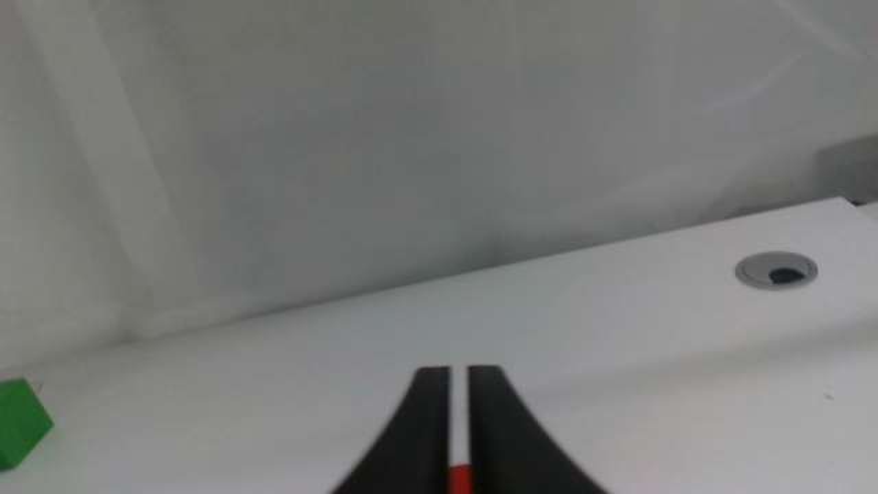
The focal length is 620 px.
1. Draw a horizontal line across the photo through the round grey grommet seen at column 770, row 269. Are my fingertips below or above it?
below
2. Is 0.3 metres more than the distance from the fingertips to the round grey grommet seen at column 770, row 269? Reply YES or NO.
NO
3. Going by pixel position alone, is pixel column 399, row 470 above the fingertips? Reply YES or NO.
NO
